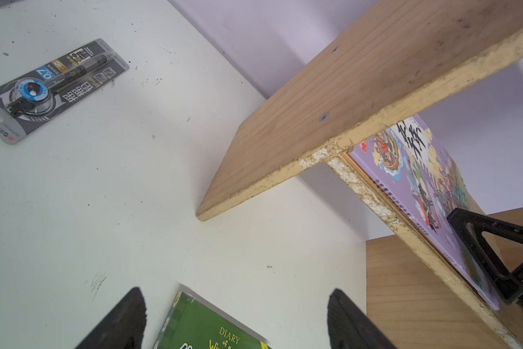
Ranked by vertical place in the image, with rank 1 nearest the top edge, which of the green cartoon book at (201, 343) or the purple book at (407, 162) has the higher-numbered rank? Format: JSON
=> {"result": "the green cartoon book"}
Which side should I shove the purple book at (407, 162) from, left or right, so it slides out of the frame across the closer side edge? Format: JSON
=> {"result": "left"}
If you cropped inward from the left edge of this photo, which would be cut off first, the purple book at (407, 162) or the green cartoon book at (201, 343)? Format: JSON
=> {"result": "the green cartoon book"}
